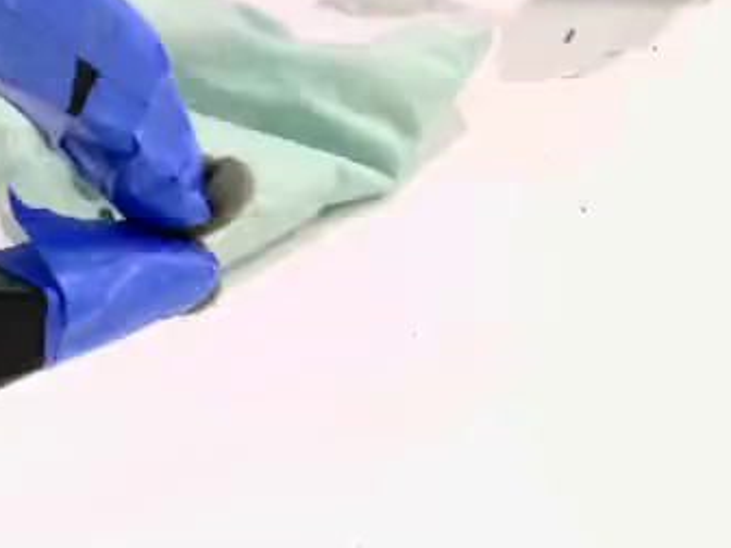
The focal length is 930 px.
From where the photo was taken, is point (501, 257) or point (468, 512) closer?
point (468, 512)

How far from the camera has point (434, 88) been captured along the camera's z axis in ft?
0.963

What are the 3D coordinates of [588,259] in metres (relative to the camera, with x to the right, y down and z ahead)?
(0.064, -0.005, 0.276)

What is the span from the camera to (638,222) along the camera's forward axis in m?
0.296

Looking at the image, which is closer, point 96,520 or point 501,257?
point 96,520

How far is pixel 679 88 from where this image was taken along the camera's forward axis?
390 millimetres

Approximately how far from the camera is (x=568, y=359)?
0.237 metres

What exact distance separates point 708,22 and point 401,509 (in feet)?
1.171

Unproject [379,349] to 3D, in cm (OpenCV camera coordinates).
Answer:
(0.3, 2.1, 23.5)

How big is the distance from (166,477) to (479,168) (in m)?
0.172

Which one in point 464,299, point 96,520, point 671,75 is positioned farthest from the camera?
point 671,75

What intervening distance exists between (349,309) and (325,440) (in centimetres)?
5.1

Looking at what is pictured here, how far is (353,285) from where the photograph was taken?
0.257 metres

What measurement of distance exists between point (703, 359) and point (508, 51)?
0.219 meters

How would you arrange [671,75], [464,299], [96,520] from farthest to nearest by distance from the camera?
[671,75] > [464,299] > [96,520]

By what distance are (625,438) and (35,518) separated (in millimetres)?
128

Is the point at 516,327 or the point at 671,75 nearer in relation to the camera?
the point at 516,327

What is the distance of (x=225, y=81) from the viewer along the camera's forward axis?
0.920 feet

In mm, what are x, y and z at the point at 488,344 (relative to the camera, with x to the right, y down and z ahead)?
(31, 20, 240)

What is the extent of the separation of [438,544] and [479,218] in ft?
0.436

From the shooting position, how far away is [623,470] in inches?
8.17

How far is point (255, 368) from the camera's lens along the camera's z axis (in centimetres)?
22.6

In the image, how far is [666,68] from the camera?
406mm
